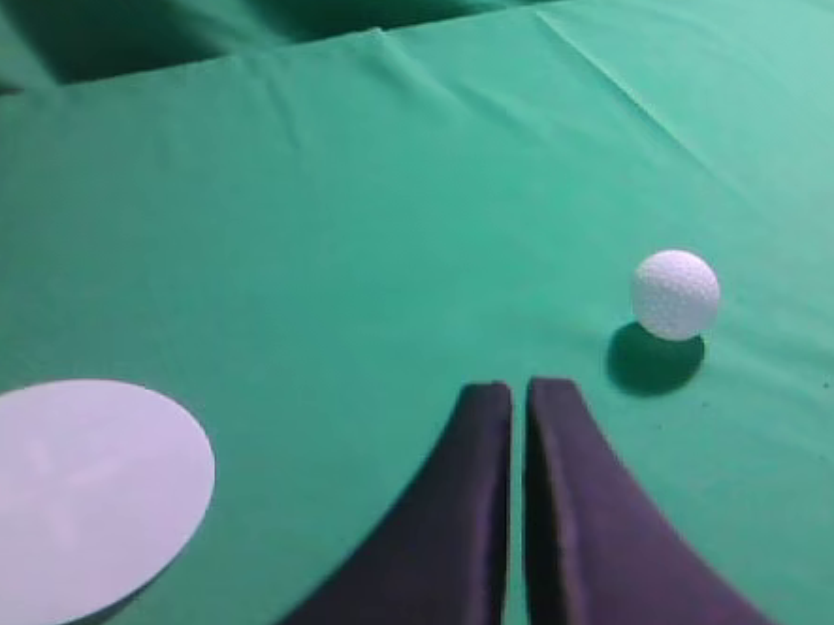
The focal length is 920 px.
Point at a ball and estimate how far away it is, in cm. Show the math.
Position in the image: (676, 287)
Endpoints: (676, 251), (676, 339)
Size in pixels = 339 - 251 = 88 px
Actual size ≈ 3.9 cm
Depth = focal length × actual size / size in pixels = 920 × 3.9 / 88 = 40.8 cm
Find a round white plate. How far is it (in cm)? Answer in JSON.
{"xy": [57, 494], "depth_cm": 35.2}
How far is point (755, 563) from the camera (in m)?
0.324
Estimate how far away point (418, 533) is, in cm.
8.1
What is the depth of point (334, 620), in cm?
6.8
